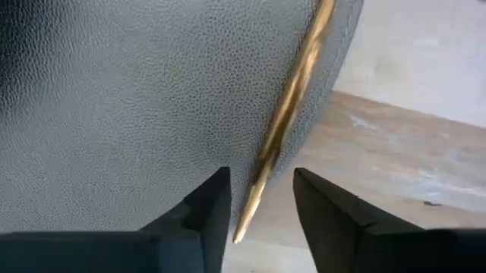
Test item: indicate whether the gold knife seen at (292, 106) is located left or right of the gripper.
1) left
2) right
2)
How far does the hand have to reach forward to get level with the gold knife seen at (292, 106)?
14 mm
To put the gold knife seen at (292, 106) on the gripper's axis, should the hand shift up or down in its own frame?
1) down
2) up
2)
